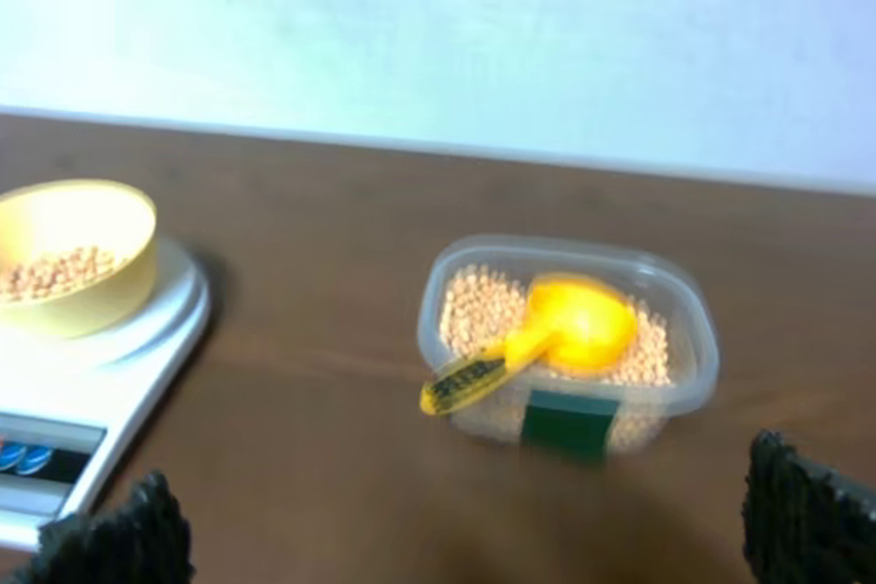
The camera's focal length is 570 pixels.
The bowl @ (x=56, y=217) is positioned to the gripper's left.
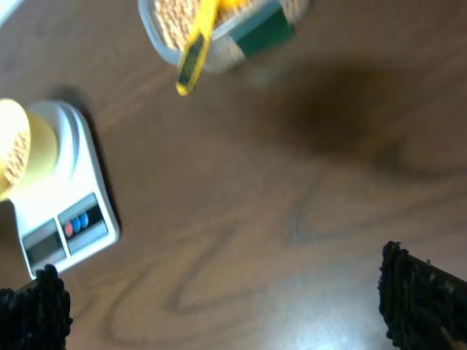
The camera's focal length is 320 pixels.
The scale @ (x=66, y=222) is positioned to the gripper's left.
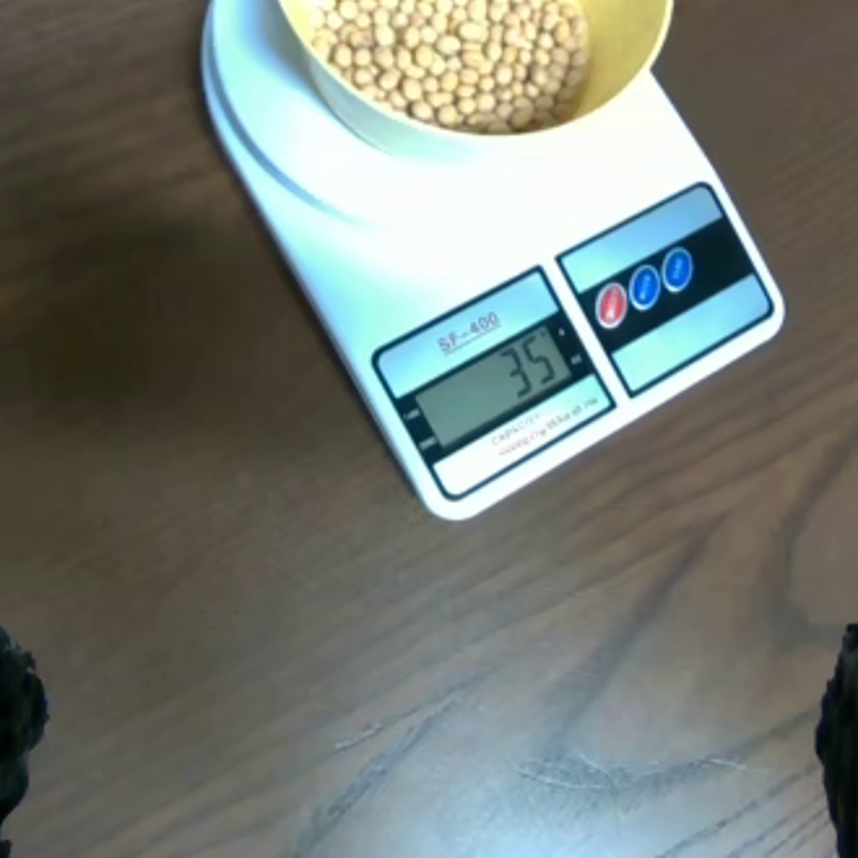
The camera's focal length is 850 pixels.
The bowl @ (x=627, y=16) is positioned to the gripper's right.
